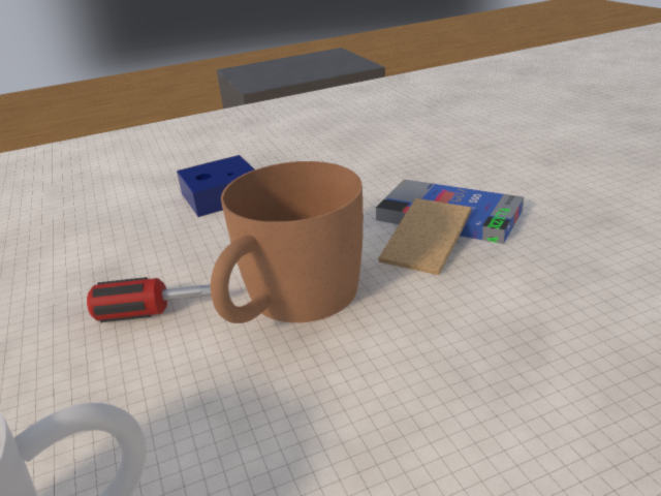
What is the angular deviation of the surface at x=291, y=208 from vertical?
about 5 degrees
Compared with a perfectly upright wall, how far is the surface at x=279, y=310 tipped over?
about 10 degrees
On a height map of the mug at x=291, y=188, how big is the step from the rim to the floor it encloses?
about 71 millimeters
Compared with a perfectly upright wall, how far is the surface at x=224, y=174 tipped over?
about 89 degrees
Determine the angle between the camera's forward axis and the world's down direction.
about 59 degrees
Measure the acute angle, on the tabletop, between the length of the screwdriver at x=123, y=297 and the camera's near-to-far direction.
about 88 degrees
